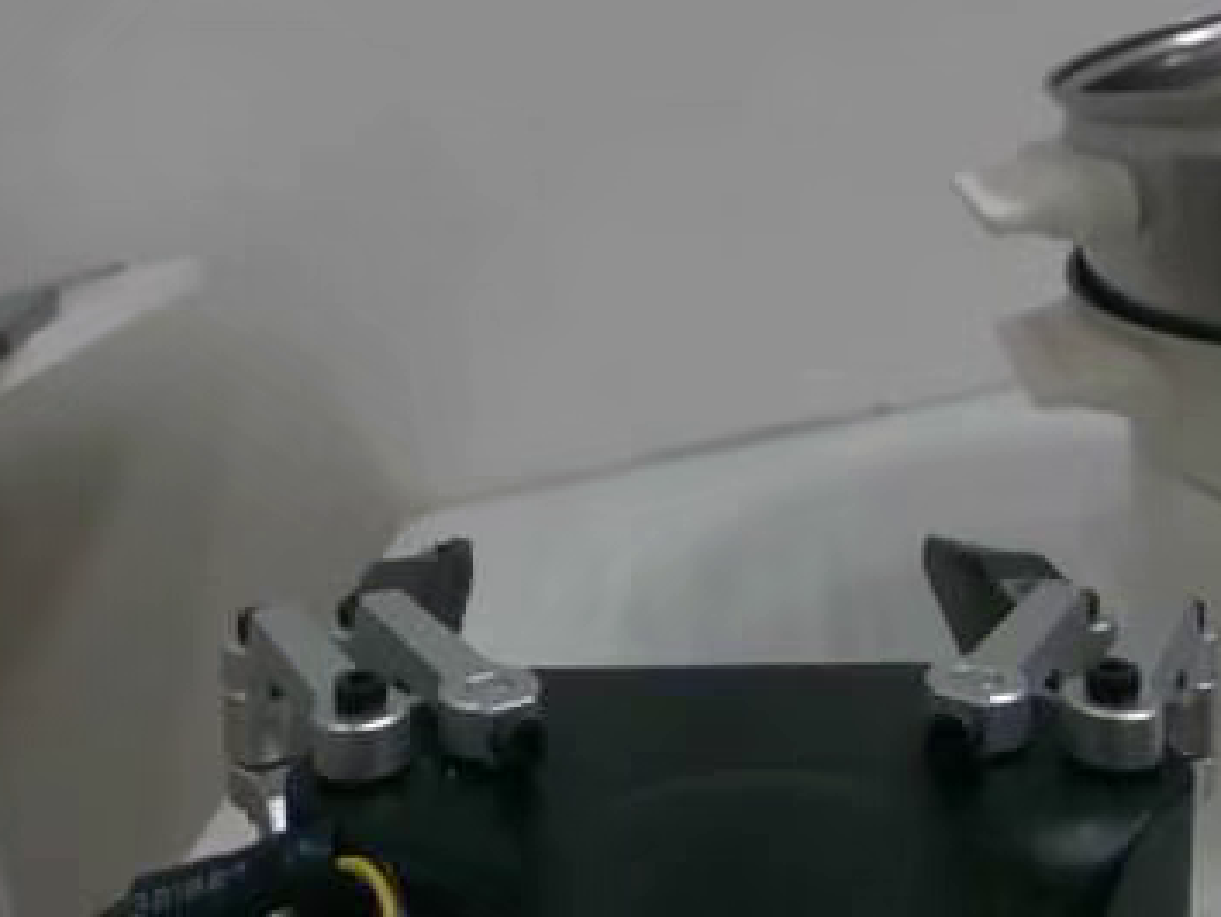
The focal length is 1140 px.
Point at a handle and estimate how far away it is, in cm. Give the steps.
Position in the image: (1057, 191)
Endpoints: (957, 191), (1136, 191)
Span in the image = 1136 - 957 = 179 px
Physical span ≈ 5.8 cm
Distance from the camera = focal length * physical span / span in the image = 1140 * 5.8 / 179 = 36.9 cm
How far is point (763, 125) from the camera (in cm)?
70.4
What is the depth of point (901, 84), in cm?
69.1
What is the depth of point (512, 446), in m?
0.767
